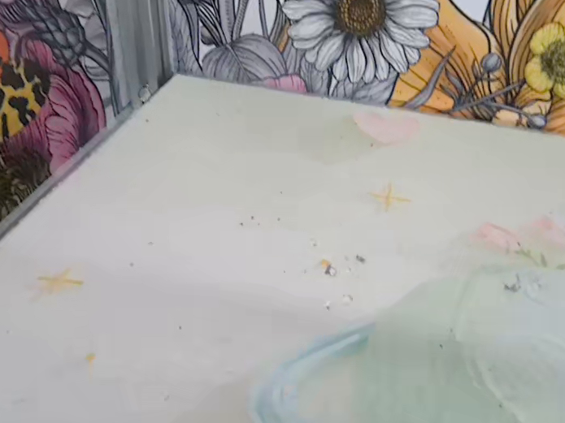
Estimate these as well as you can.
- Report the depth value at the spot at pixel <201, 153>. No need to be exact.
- around 39 centimetres
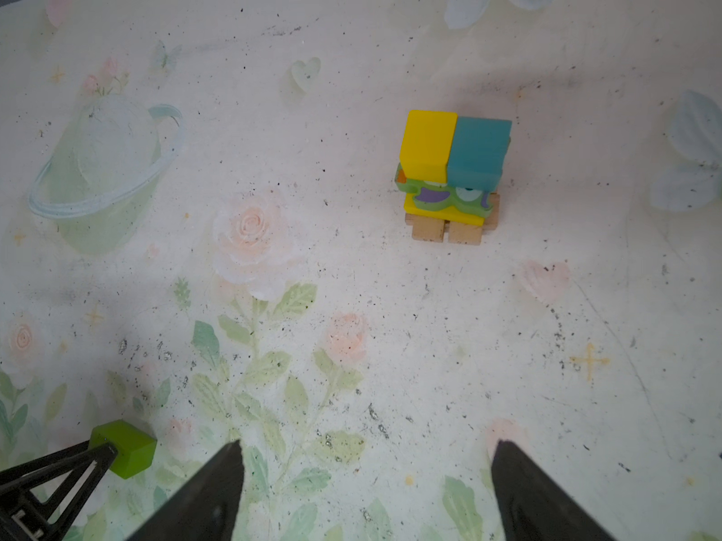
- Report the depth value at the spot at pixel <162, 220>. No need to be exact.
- around 37 centimetres
